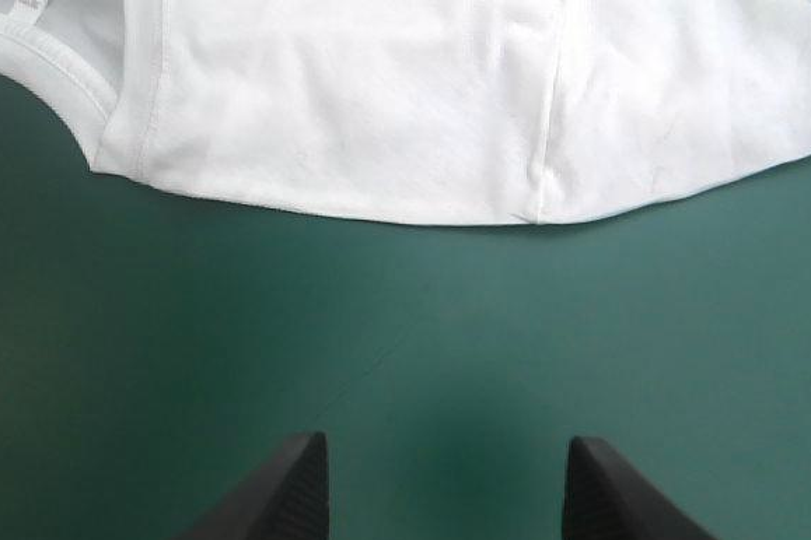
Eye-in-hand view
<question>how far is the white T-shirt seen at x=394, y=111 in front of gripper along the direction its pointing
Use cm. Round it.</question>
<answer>About 20 cm.</answer>
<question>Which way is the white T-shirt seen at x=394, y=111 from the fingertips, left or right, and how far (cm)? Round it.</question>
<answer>2 cm left.</answer>
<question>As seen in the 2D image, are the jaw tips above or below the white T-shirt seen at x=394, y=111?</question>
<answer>Below.</answer>
